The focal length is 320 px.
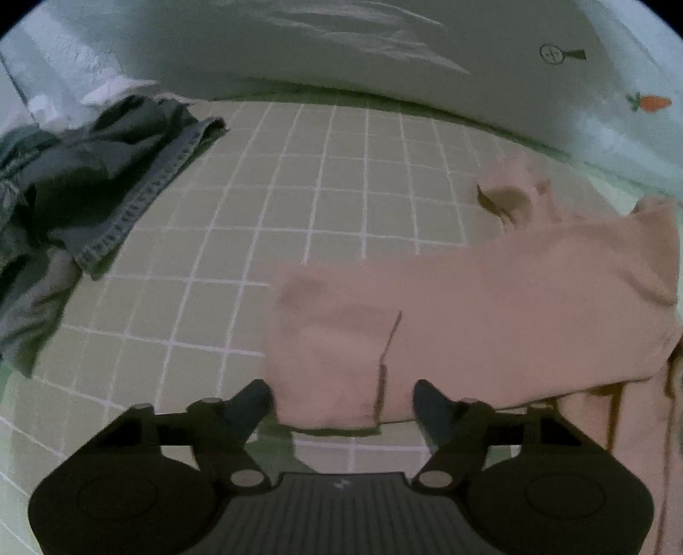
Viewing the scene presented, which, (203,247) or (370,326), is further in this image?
(203,247)

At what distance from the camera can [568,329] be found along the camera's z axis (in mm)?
168

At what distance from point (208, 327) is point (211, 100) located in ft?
1.094

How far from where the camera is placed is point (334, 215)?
0.752 ft

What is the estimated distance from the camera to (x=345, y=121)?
11.69 inches

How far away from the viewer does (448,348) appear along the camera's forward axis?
0.184m

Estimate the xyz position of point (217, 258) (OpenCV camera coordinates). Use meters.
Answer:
(-0.087, -0.037, 0.208)

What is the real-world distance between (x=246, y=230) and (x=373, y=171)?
0.120 meters

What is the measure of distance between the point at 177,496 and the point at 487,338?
0.608 ft

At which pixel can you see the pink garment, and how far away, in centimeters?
[491,308], 19.7 centimeters

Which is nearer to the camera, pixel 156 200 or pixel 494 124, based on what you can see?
pixel 156 200

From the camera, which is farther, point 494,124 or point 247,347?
point 494,124

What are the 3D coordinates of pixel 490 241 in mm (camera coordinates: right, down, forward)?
(109, -51, 213)

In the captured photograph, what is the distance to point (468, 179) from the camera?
261 millimetres

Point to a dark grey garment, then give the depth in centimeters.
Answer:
(86,179), 18.5 centimeters

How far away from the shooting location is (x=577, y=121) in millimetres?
249

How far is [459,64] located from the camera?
23.9cm

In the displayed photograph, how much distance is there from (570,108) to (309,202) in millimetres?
322

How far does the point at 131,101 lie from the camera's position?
23.9 cm
